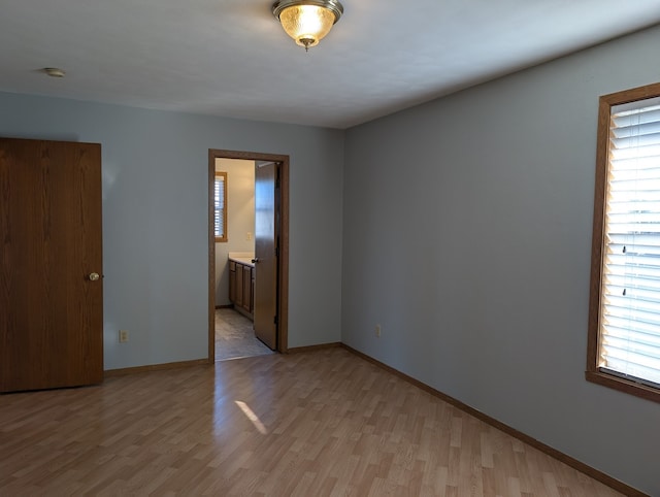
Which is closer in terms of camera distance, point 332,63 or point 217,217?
point 332,63

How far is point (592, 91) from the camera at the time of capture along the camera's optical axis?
2648 mm

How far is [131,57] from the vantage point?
9.44 ft

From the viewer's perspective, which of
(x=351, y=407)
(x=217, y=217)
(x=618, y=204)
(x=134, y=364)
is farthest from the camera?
(x=217, y=217)

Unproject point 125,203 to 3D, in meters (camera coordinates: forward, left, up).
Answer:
(4.25, 1.84, 0.40)

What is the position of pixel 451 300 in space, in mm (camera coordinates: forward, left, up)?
(3729, -953, -410)

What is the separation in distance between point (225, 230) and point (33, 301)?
3.84 meters

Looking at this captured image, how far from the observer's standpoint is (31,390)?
3861mm

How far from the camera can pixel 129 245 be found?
4.29 m

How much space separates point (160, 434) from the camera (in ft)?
10.3

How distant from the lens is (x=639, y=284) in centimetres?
248

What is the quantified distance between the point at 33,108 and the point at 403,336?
3678mm

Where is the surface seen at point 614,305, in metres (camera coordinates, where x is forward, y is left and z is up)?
(2.60, -1.56, -0.31)

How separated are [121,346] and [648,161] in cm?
420

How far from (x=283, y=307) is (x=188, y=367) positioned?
1119 millimetres

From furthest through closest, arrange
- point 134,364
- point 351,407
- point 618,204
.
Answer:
1. point 134,364
2. point 351,407
3. point 618,204

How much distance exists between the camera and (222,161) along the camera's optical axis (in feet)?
24.6

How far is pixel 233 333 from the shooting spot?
19.4 ft

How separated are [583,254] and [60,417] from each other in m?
3.65

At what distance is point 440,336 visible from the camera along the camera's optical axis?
12.6 ft

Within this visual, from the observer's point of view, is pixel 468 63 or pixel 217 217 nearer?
pixel 468 63

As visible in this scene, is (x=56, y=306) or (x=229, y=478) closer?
(x=229, y=478)

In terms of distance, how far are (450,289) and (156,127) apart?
2.98 m
